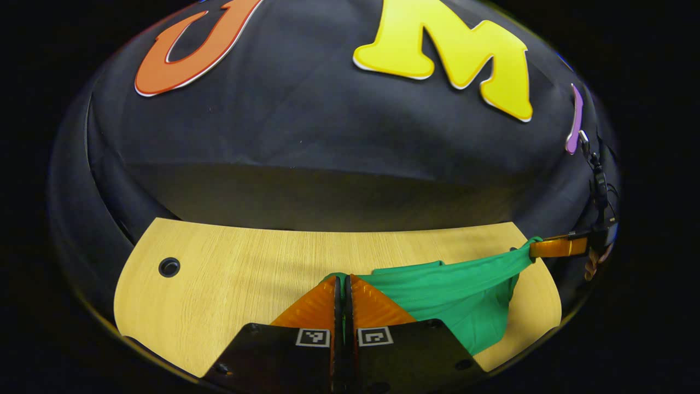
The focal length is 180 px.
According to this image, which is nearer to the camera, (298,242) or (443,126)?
(443,126)

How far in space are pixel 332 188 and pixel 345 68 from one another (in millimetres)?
218

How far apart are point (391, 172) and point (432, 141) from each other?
96 millimetres

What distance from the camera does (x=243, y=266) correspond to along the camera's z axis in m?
0.278

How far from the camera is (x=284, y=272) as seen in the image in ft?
0.949

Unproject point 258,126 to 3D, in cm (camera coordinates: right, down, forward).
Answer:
(-12.9, -11.9, 20.7)

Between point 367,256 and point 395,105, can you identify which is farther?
point 367,256

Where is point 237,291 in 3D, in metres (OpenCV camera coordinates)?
(-0.205, 0.193, 0.231)

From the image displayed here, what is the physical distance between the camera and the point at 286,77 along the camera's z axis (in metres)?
0.167

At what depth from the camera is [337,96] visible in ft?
0.650

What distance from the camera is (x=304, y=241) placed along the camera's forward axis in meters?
0.353

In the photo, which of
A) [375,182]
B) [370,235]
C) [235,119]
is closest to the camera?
[235,119]

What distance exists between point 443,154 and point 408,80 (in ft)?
0.534

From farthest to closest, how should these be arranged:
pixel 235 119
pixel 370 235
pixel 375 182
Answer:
pixel 370 235, pixel 375 182, pixel 235 119

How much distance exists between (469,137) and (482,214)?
0.274 m

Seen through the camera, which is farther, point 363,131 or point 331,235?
point 331,235

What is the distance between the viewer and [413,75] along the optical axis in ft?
0.589

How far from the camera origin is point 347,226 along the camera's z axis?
0.379m

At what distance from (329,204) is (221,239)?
271 millimetres

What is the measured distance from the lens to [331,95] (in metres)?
0.196

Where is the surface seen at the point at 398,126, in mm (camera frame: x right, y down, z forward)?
(76, -126, 239)

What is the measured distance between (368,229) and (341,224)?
0.069m

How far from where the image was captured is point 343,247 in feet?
1.164
